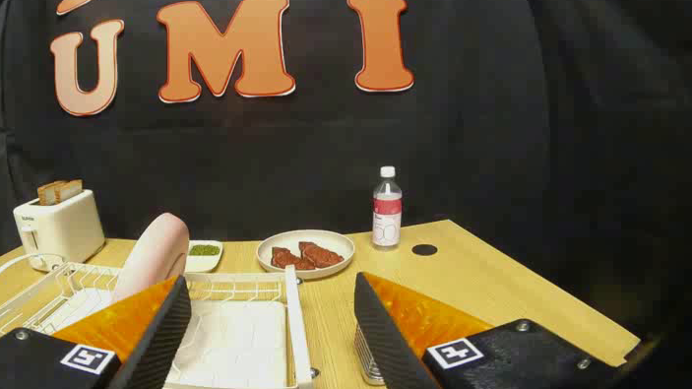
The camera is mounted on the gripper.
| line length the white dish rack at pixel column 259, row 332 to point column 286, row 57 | 64.7 cm |
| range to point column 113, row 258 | 55.1 cm |
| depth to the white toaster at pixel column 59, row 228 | 41.8 cm |
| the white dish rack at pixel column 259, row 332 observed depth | 37.7 cm |
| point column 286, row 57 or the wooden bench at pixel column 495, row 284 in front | the wooden bench at pixel column 495, row 284 |
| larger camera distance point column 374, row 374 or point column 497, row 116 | point column 497, row 116 |
